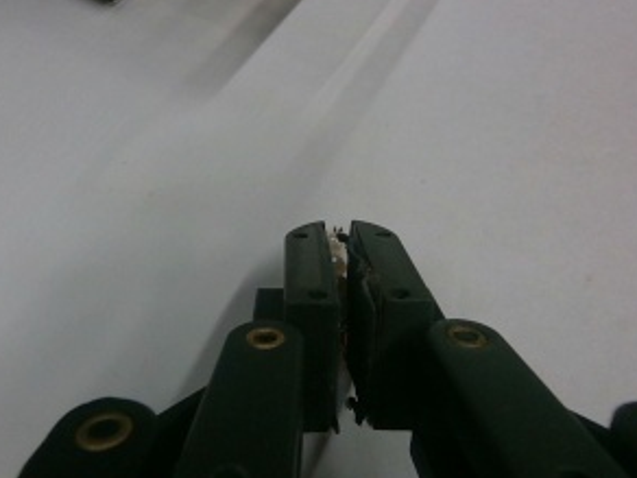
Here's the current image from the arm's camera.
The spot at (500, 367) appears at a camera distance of 2.6 in.
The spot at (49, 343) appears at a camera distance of 4.1 in.
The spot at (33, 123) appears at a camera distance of 5.2 in.
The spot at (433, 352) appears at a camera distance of 2.8 in.
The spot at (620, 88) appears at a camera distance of 6.0 in.
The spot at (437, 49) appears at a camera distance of 6.1 in.
